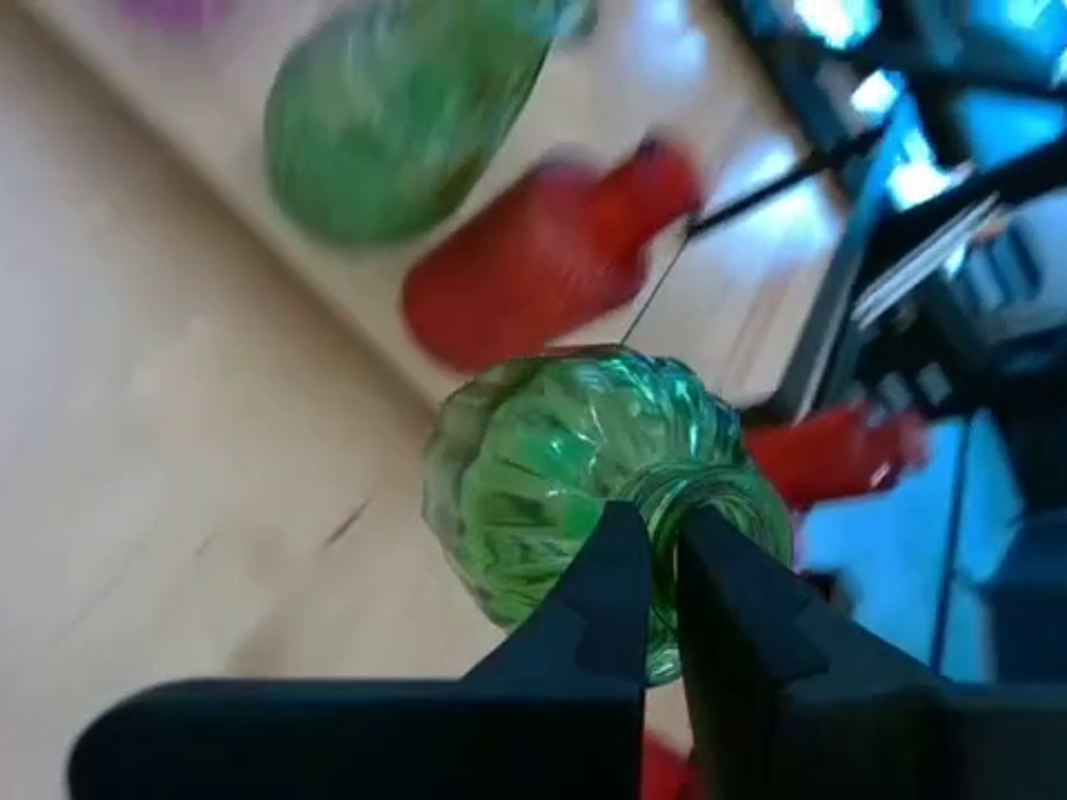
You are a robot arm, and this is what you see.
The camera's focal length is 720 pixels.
(1) Looking at this picture, how long is the red vase seen at [539, 267], in cm? Format: JSON
Solution: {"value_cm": 13.0}
(2) The red vase seen at [539, 267] and the small green vase seen at [405, 81]: which one is nearer to the camera? Format: JSON
Solution: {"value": "small green vase"}
(3) Would you mind estimating how wide the red vase seen at [539, 267] is, in cm? Format: JSON
Solution: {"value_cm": 5.6}
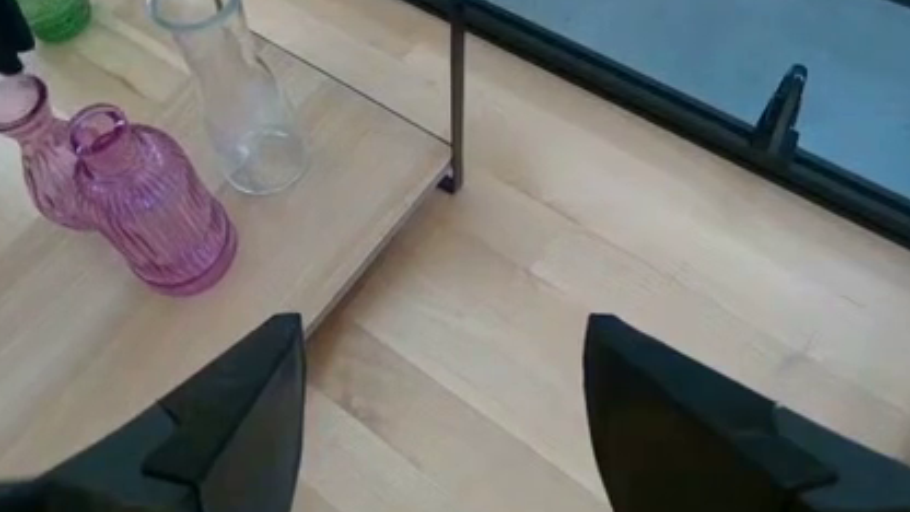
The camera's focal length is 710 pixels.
(4) Would you mind estimating how wide the pink vase seen at [158, 215] is, in cm? Format: JSON
Solution: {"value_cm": 5.7}
